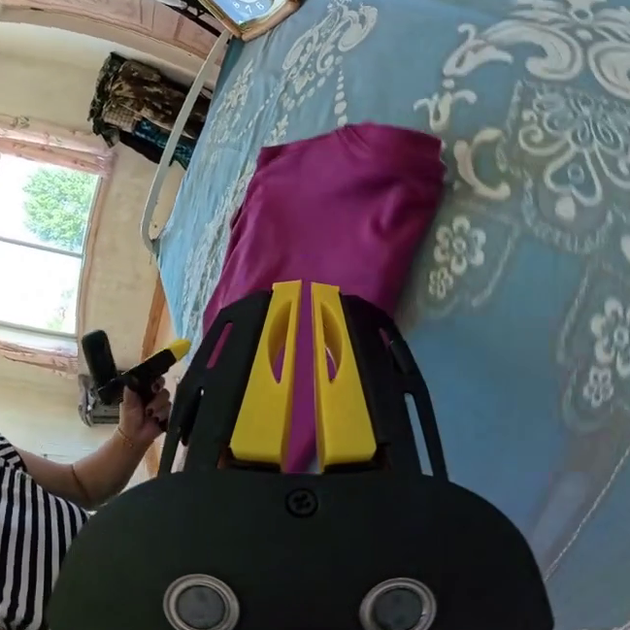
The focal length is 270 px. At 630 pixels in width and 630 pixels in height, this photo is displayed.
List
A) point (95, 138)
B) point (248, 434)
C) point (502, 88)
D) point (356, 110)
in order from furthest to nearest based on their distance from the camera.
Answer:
point (95, 138), point (356, 110), point (502, 88), point (248, 434)

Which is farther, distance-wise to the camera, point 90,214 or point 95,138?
point 90,214

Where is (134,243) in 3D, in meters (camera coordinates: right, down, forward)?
(-2.261, -0.864, 2.868)

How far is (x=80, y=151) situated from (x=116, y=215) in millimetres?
884

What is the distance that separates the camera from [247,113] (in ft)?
1.741

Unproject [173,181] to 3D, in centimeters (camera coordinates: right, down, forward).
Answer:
(-163.9, -152.5, 263.5)

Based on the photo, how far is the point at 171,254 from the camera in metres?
0.815

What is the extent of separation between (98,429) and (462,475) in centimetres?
499.3

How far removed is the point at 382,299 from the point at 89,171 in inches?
135.94

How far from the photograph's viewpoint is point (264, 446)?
0.063 metres

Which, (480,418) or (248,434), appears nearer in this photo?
(248,434)

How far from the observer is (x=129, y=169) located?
7.658 ft

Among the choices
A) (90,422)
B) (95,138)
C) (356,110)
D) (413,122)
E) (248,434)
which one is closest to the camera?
(248,434)

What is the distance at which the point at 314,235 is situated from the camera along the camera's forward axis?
0.284 m

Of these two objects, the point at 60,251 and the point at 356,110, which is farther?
the point at 60,251

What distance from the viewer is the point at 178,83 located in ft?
5.168

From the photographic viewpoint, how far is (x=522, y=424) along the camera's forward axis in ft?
0.435

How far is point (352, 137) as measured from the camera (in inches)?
8.34

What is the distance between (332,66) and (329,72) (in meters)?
0.013

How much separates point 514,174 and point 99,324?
435.2cm

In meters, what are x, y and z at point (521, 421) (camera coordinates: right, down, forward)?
(0.127, 0.068, 0.133)

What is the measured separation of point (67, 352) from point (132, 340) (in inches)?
44.44

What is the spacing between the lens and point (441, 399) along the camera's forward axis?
17.8 cm
